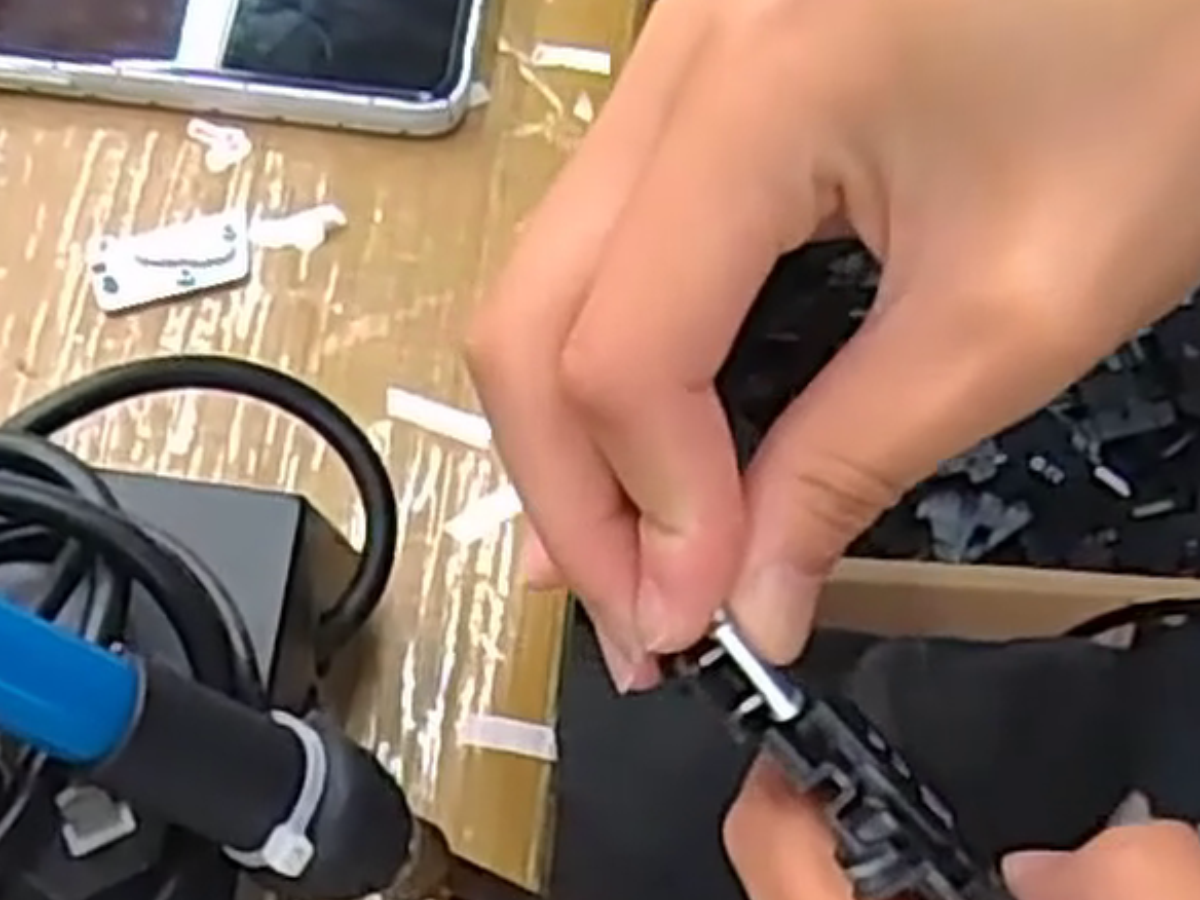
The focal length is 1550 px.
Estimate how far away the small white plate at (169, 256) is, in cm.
33.5
